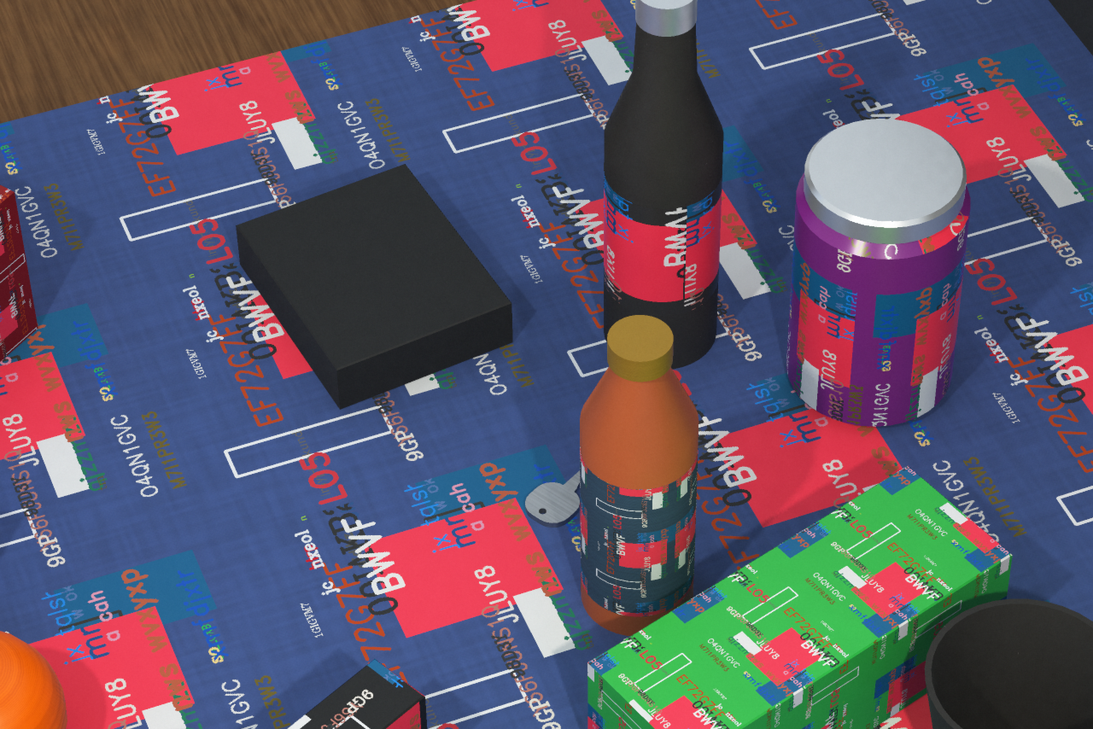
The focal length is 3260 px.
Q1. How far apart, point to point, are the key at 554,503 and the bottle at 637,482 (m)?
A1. 0.14 meters

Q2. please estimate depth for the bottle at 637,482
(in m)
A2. 1.50 meters

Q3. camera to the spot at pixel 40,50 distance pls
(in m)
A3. 3.31 meters

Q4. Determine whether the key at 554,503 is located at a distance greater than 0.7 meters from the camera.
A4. yep

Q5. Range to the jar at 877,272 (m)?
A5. 1.59 meters

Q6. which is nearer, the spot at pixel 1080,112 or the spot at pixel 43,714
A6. the spot at pixel 43,714

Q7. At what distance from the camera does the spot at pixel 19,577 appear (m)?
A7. 1.61 meters

